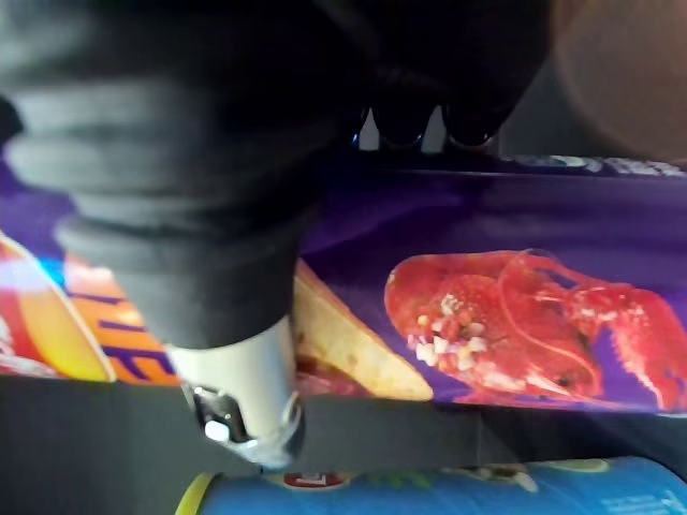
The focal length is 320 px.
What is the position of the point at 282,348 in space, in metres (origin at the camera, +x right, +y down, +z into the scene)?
(-0.011, 0.017, 0.069)

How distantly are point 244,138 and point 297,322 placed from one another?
0.051 metres

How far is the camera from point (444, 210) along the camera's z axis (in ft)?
0.269

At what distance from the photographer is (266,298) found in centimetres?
6.3

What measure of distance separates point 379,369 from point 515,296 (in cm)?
3.9

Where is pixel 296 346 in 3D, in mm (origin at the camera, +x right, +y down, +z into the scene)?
(-10, 20, 87)

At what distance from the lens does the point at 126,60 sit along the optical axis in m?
0.038

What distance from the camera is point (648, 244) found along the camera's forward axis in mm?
80

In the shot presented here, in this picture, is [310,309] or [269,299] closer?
[269,299]

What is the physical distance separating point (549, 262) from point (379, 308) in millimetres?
44

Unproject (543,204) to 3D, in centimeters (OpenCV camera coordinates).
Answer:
(5.2, -1.6, 8.2)

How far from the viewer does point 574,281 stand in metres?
0.081

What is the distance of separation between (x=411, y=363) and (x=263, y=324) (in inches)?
1.63

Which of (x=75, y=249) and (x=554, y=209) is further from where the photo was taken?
(x=554, y=209)

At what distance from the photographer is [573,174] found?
0.082 metres

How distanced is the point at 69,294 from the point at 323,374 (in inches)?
2.62

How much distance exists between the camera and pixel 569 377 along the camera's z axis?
0.083m

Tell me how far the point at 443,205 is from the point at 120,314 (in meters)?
0.085

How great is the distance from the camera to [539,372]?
0.083 metres

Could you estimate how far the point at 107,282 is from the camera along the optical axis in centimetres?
7.8

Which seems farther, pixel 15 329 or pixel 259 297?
pixel 15 329
